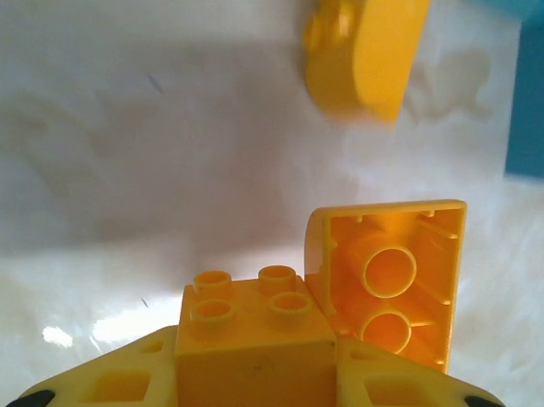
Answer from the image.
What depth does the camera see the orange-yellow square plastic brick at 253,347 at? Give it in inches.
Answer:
about 2.7 in
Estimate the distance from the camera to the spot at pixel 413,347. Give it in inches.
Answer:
about 3.6 in
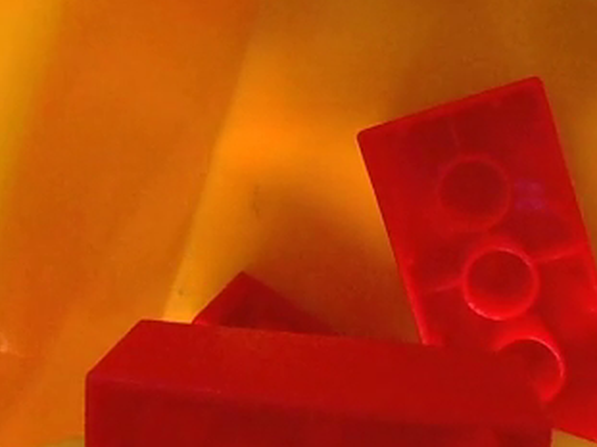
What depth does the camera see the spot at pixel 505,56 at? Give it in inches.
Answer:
about 5.6 in
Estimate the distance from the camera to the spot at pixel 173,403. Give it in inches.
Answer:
about 3.1 in
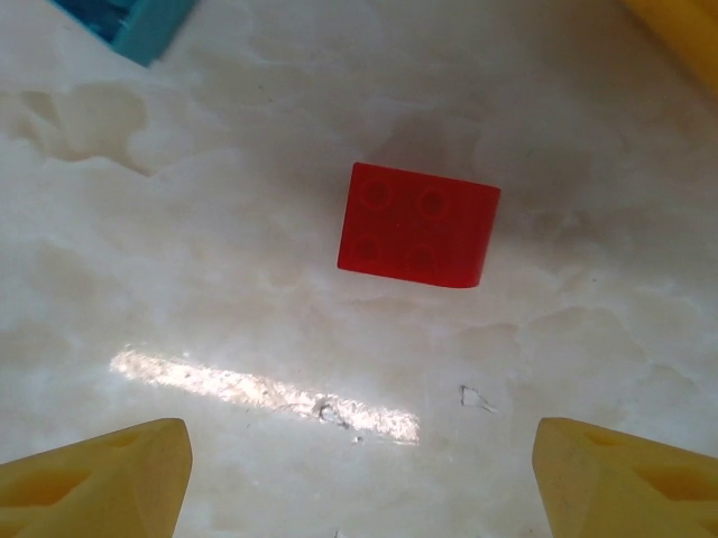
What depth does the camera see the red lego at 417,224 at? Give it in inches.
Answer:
about 5.0 in
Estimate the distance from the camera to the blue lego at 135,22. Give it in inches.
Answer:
about 4.6 in
